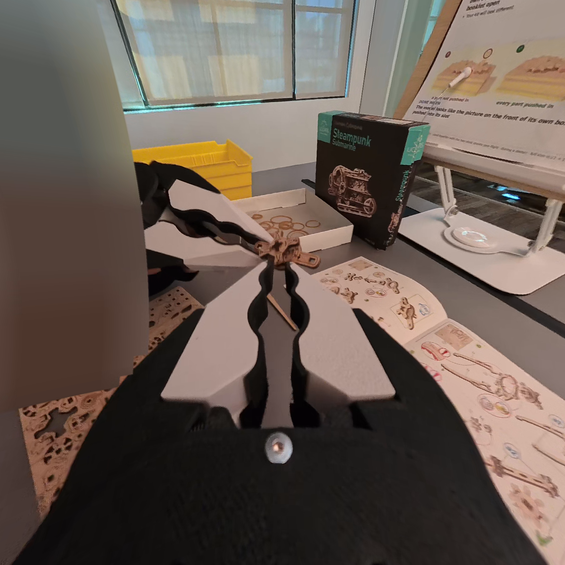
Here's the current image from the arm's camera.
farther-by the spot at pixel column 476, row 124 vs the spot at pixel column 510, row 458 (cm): 11.1
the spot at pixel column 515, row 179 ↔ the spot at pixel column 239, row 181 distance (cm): 40.9
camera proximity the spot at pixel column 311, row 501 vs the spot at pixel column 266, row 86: spot at pixel column 311, row 501
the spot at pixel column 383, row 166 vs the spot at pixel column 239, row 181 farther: spot at pixel column 239, row 181
